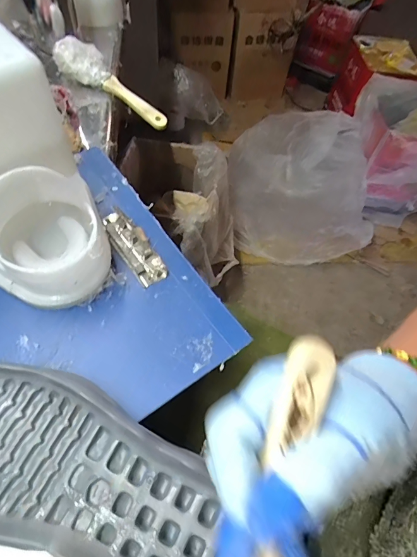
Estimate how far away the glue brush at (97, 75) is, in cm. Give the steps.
Edge pixels: (52, 50), (167, 119)
Actual span across the view ≈ 19.1 cm
Span in pixels = √((167 - 52)² + (119 - 50)²) = 134 px
Focal length ≈ 360 px
Distance from the camera = focal length · actual span / span in pixels = 360 · 19.1 / 134 = 51.3 cm
